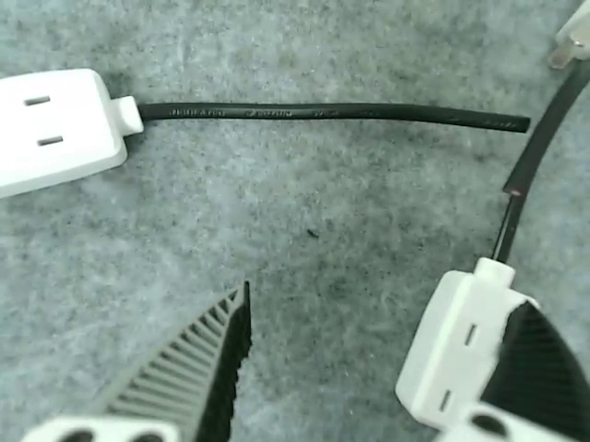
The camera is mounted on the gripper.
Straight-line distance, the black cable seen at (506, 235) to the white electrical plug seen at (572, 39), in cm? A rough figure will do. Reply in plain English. Just about 8 cm.
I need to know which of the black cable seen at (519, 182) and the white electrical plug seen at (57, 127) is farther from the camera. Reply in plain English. The black cable is deeper.
